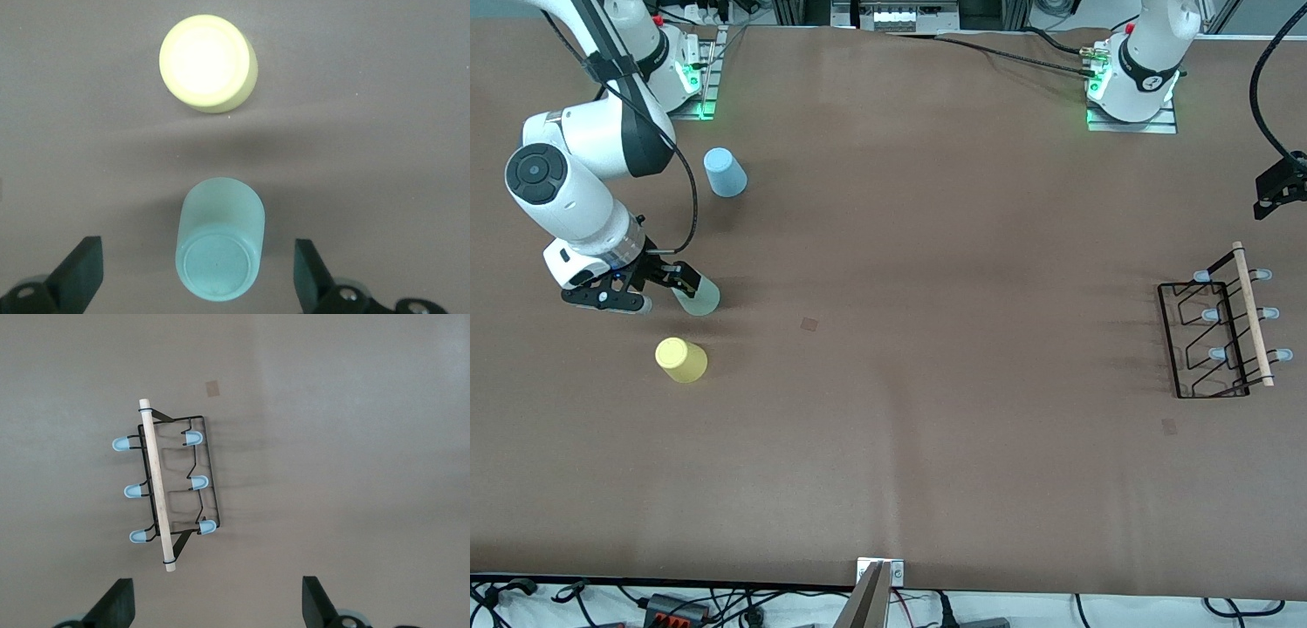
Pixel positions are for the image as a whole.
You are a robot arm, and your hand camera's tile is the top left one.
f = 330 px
1. left/right distance from the fingertips to the yellow cup located at <206, 63>
Reply in plain English.
Seen from the wrist camera, the yellow cup located at <206, 63> is offset from the fingertips by 0.001 metres to the right.
2. find the forward offset of the yellow cup located at <206, 63> from the fingertips along the tool axis
Reply in plain English.
The forward offset of the yellow cup located at <206, 63> from the gripper's fingertips along the tool axis is 0.047 metres.
3. up or down in the picture so the gripper points at the yellow cup located at <206, 63>
Reply in plain English.
The gripper, to aim squarely at the yellow cup located at <206, 63>, must move in the image up.
